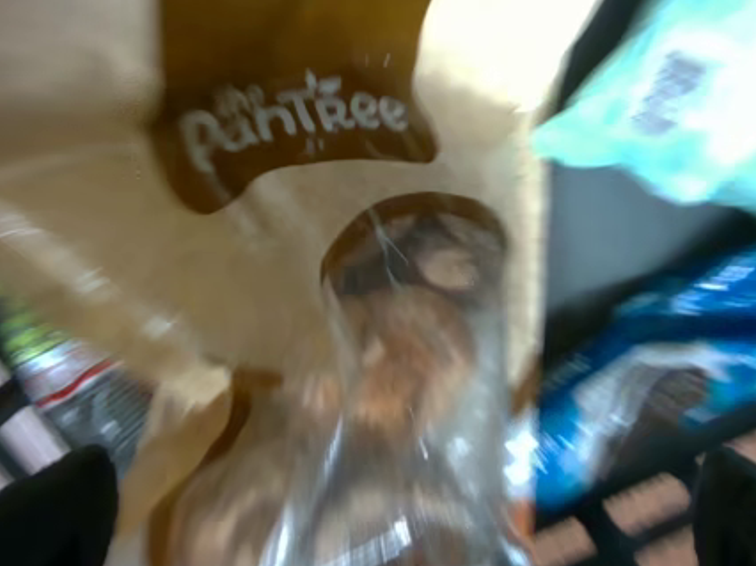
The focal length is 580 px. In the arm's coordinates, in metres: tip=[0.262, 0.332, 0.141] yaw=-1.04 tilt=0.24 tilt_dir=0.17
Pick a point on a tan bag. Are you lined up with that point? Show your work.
Tan bag: at (151, 112)
Where the gripper would land: (370, 316)
Error right in the image ≈ -0.063 m
Error up in the image ≈ 0.061 m
Image right, in the arm's axes = (cos(yaw), sin(yaw)) = (cos(-1.04), sin(-1.04)) = (0.506, -0.862)
Image up, in the arm's axes = (-sin(yaw), cos(yaw)) = (0.862, 0.506)
Move = error right · image right + error up · image up = -0.063 · (0.506, -0.862) + 0.061 · (0.862, 0.506) = (0.021, 0.085) m
Target = tip + move = (0.262, 0.332) + (0.021, 0.085) = (0.283, 0.417) m
Distance to move = √(0.021² + 0.085²) = 0.088 m
Lined up (within 0.02 m)? 0.088 ≥ 0.02, so no
